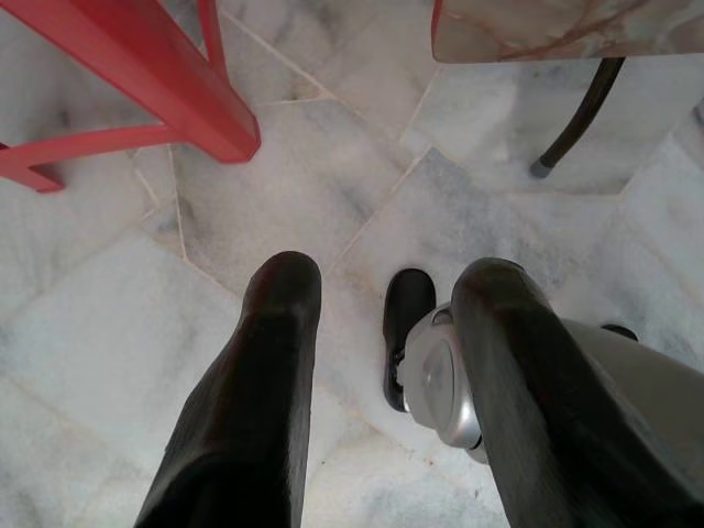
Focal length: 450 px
<question>What is the true 3D distance from point (281, 131) to point (91, 354)?</question>
<answer>42.6 cm</answer>
<question>distance from camera to point (548, 163)?</question>
<answer>59.6 cm</answer>
<question>From where this photo was taken, how far away is point (91, 354)?</question>
<answer>64.5 cm</answer>
<question>dist point (617, 136) to point (171, 363)?</question>
<answer>72.0 cm</answer>
<question>What distance separates point (617, 136) from the camera?</question>
<answer>63.0 cm</answer>
<question>Tell me the distance between point (134, 403) and point (548, 163).</question>
<answer>67.4 cm</answer>
